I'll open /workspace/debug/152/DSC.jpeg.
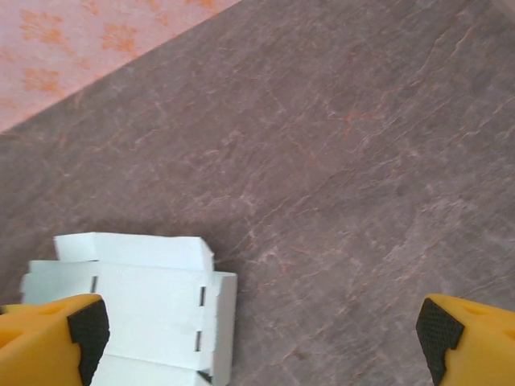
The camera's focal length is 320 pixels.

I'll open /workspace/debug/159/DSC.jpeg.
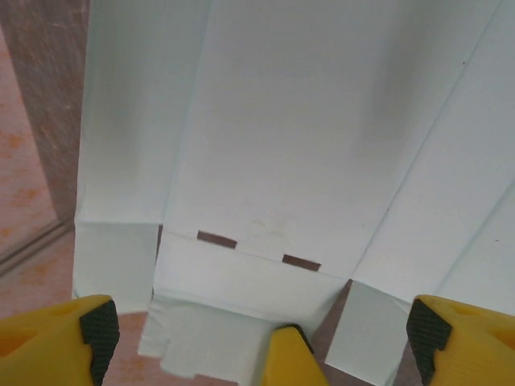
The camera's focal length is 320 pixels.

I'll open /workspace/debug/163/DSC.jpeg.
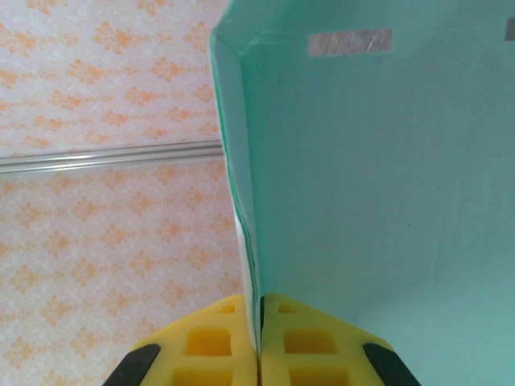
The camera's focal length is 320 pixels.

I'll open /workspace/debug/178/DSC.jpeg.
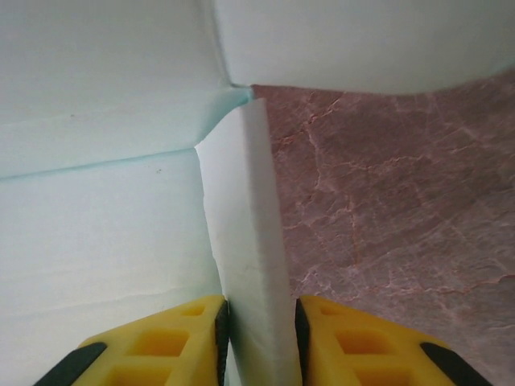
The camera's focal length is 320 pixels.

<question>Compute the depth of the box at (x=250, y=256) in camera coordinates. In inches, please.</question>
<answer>2.6 in.</answer>
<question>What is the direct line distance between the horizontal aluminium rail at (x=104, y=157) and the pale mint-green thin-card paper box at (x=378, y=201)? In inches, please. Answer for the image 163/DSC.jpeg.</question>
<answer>29.4 in.</answer>
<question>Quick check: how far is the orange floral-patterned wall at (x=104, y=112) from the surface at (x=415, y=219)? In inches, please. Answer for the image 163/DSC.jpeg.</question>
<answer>24.1 in.</answer>
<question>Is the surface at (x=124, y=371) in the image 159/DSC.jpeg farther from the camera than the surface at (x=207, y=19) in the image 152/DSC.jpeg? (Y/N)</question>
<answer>Y.</answer>
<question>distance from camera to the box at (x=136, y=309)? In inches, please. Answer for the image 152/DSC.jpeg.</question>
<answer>13.9 in.</answer>
